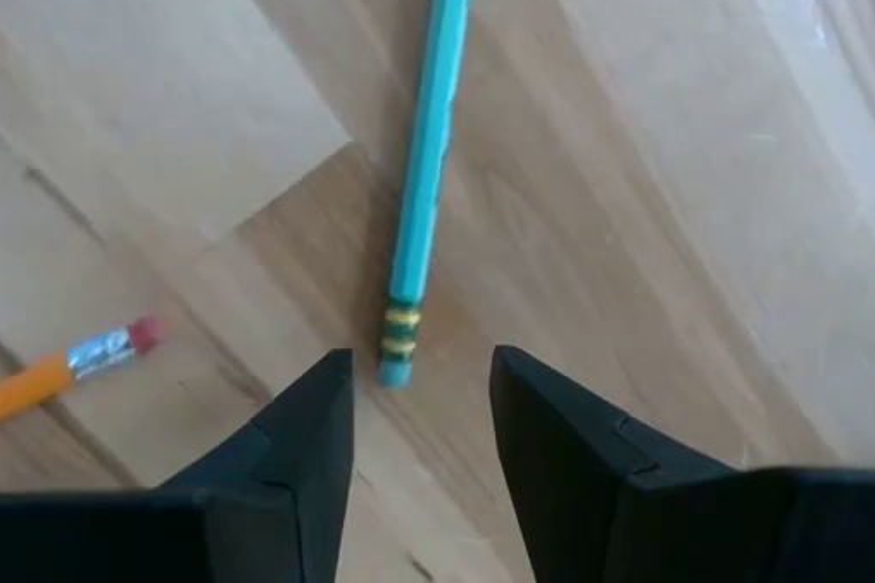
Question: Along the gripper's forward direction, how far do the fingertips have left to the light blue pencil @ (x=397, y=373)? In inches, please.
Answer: 0.7 in along the approach axis.

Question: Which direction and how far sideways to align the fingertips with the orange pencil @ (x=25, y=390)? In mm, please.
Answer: Something like 85 mm left.

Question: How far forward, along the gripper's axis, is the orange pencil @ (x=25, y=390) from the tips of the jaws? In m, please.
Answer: 0.009 m in the pointing direction.

